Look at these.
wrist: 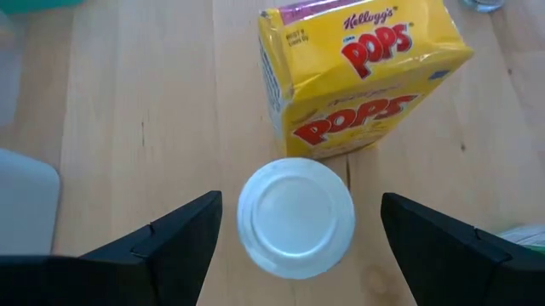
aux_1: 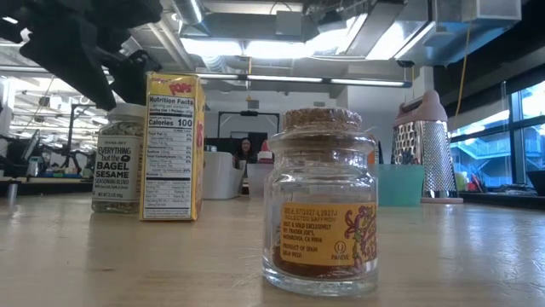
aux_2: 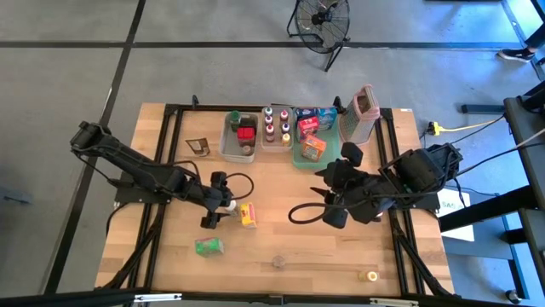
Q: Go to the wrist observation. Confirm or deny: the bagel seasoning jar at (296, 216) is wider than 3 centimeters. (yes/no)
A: Yes
